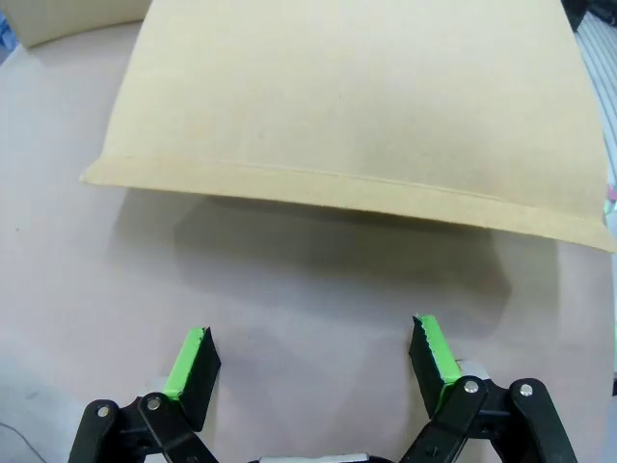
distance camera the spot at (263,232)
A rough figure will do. 0.17 meters
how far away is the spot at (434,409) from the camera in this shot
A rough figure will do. 0.10 meters
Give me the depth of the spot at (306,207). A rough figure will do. 0.17 meters
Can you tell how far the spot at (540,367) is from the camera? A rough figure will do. 0.14 meters
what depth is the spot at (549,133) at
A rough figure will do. 0.13 meters
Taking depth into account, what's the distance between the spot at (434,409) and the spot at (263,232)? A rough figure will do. 0.11 meters
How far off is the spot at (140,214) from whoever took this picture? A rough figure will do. 0.18 meters
